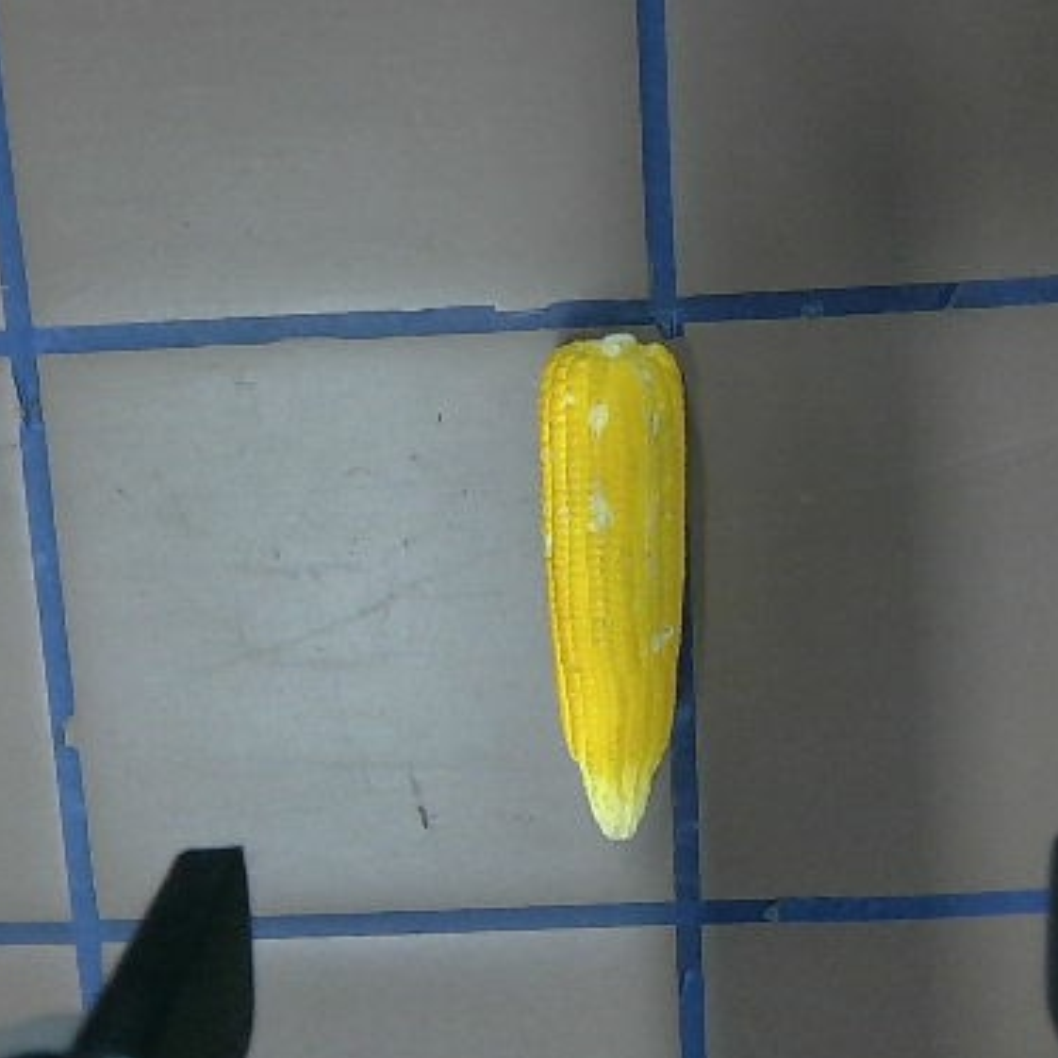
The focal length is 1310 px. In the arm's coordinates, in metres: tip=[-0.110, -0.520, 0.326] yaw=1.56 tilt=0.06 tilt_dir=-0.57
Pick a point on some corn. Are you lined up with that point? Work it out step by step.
Corn: pixel (615, 411)
Spot straight below the gripper: (600, 448)
Error right in the picture ≈ 0.005 m
Error up in the picture ≈ 0.012 m
Picture right, in the arm's axes = (cos(yaw), sin(yaw)) = (cos(1.56), sin(1.56)) = (0.011, 1.000)
Picture up, in the arm's axes = (-sin(yaw), cos(yaw)) = (-1.000, 0.011)
Move = error right × picture right + error up × picture up = 0.005 × (0.011, 1.000) + 0.012 × (-1.000, 0.011) = (-0.012, 0.005) m
Goal = tip + move = (-0.110, -0.520) + (-0.012, 0.005) = (-0.122, -0.515) m
Distance to move = √((-0.012)² + 0.005²) = 0.013 m
Lined up (within 0.02 m)? 0.013 < 0.02, so yes
